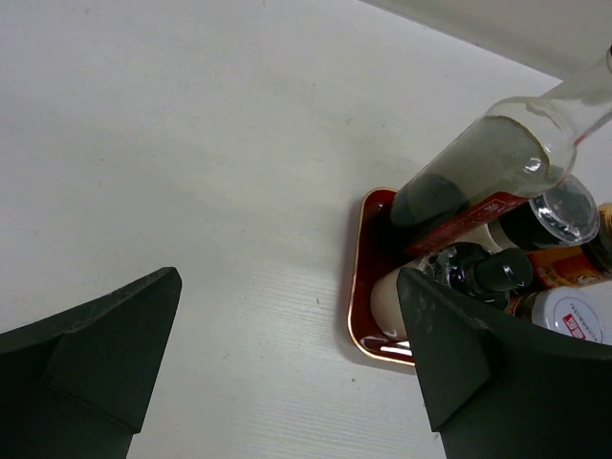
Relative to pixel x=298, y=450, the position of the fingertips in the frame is higher.
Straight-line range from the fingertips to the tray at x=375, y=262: 8.8 inches.
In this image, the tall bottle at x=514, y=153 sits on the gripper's right.
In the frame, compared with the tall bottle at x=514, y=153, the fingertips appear lower.
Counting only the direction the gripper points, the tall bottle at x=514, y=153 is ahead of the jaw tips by 3.8 inches.
